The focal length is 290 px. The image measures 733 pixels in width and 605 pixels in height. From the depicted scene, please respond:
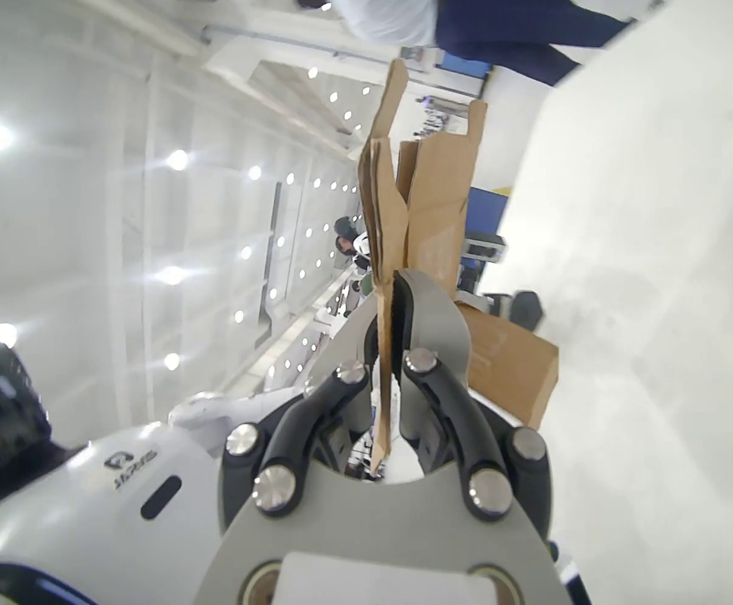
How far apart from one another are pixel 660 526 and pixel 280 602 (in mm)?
299

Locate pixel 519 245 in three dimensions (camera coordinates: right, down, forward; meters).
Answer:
(0.320, -0.117, 0.591)

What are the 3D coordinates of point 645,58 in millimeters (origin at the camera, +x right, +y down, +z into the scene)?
(362, -316, 328)

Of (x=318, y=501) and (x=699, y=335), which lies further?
(x=699, y=335)

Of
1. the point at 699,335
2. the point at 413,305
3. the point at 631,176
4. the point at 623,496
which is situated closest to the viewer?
the point at 413,305

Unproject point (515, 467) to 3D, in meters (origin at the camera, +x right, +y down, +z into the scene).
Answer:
(0.034, 0.037, 0.065)

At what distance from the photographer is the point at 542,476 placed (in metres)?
0.064

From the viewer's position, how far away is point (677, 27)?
27.7 cm

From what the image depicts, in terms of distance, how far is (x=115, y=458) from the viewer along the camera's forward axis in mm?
402

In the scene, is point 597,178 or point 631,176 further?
point 597,178

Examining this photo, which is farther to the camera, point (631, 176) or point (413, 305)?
point (631, 176)

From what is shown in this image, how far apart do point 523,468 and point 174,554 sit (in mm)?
485

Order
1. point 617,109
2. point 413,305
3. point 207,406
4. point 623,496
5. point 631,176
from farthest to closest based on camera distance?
point 207,406
point 617,109
point 631,176
point 623,496
point 413,305

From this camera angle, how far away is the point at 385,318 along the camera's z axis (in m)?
0.105

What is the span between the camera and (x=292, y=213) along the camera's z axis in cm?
651.2

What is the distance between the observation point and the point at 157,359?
489.4cm

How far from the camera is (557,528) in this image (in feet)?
0.981

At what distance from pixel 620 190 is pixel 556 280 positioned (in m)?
0.140

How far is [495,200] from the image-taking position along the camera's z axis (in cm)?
138.4

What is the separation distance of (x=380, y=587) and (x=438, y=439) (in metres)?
0.037

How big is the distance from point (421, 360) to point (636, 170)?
41.1cm

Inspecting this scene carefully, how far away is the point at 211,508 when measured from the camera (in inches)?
16.87

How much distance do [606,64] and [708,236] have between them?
40.4 cm
